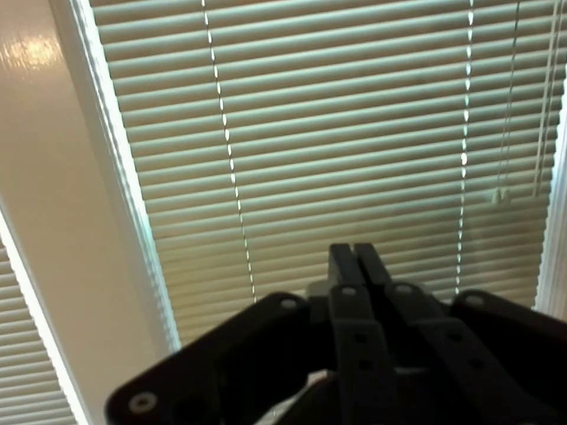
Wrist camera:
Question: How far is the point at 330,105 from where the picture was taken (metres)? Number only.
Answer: 0.566

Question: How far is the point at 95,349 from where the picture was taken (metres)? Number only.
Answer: 0.630

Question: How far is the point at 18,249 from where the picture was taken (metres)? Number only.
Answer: 0.580

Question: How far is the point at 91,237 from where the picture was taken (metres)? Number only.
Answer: 0.573

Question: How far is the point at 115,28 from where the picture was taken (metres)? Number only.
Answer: 0.502

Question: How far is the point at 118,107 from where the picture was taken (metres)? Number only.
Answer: 0.538

